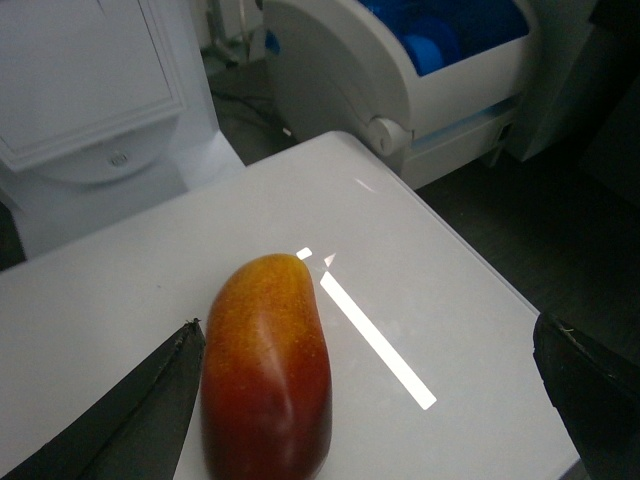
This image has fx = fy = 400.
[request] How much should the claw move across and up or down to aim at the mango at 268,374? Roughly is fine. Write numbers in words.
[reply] left: three centimetres and down: six centimetres
